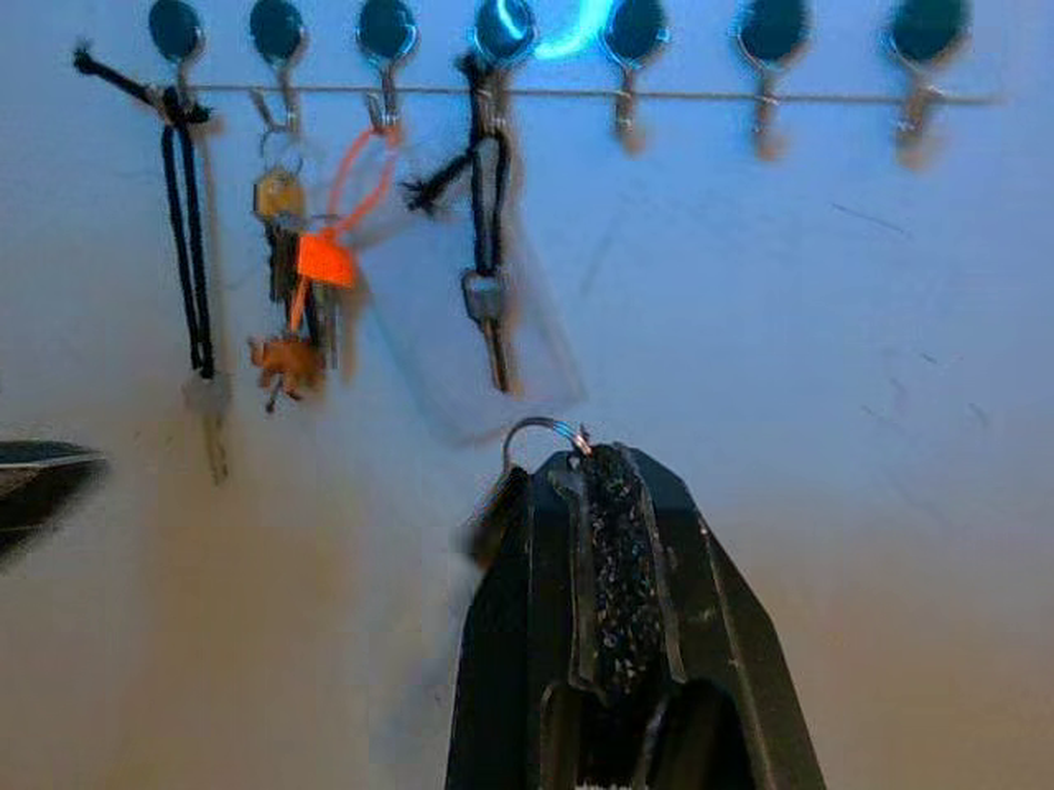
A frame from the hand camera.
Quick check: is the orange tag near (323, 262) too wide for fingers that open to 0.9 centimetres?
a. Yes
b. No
a. Yes
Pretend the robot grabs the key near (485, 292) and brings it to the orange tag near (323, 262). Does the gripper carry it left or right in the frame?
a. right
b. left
b. left
